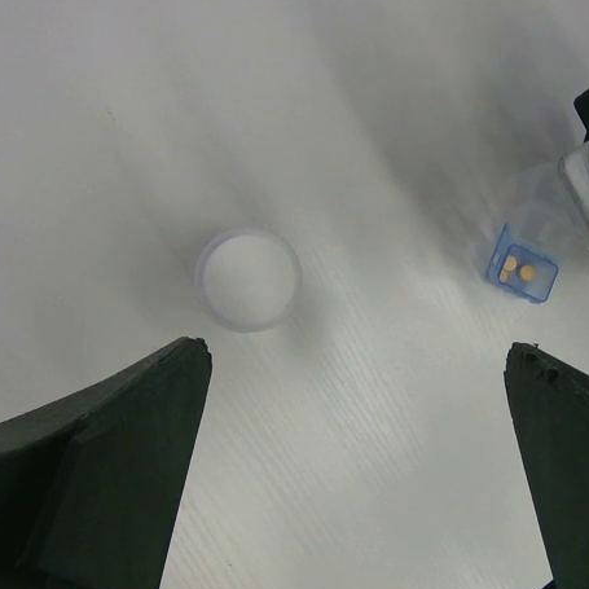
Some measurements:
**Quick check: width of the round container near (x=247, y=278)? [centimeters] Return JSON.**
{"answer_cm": 4.3}

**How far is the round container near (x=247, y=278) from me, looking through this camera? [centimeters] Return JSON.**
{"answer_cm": 21.3}

